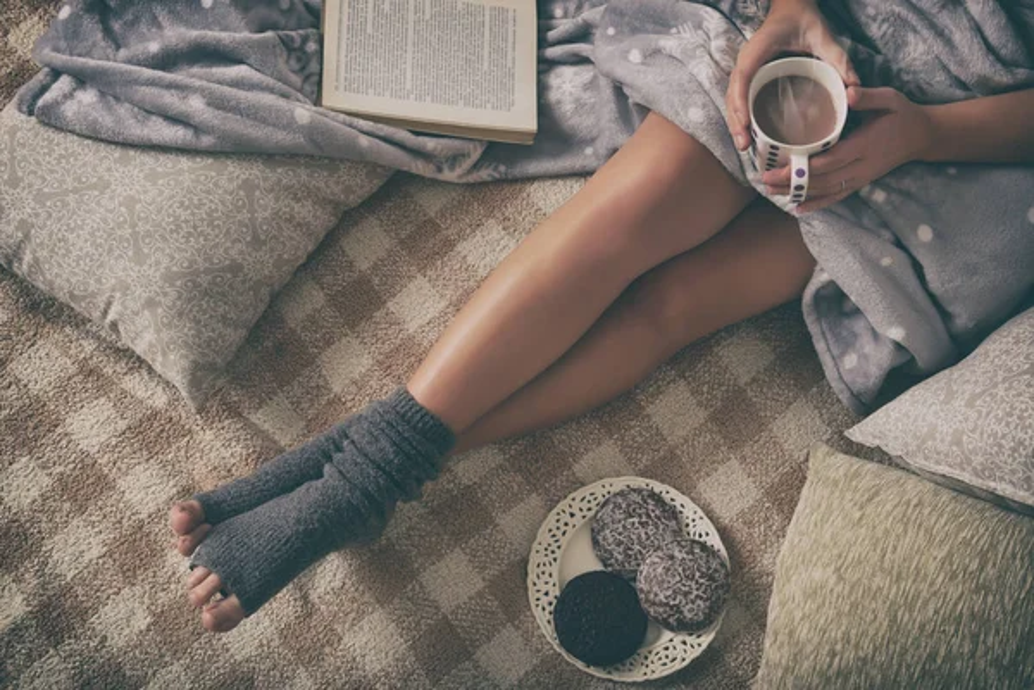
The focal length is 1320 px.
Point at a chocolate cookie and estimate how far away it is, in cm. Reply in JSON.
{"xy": [683, 585], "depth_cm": 108.1}
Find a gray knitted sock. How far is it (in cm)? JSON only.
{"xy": [330, 499], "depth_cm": 106.0}
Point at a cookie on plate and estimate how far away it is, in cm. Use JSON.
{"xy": [600, 618], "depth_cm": 107.8}
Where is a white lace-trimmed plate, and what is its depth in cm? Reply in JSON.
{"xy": [579, 558], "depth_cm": 114.8}
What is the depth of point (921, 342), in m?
1.10
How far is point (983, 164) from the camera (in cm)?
108.2
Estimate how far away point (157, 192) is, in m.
1.14
